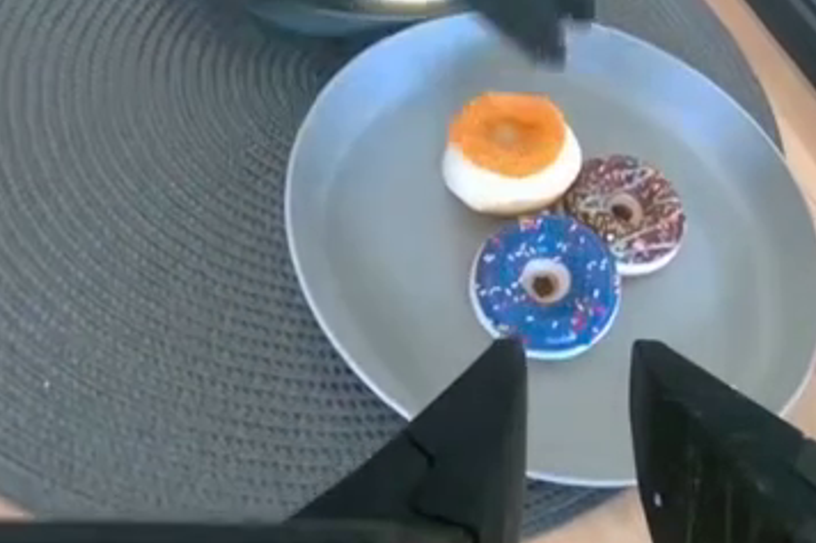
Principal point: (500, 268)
**Question:** Compute the position of the small sprinkled donut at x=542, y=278 relative to the camera in millimeters. Axis convention: x right, y forward, z up.
**Answer:** (14, 240, -5)

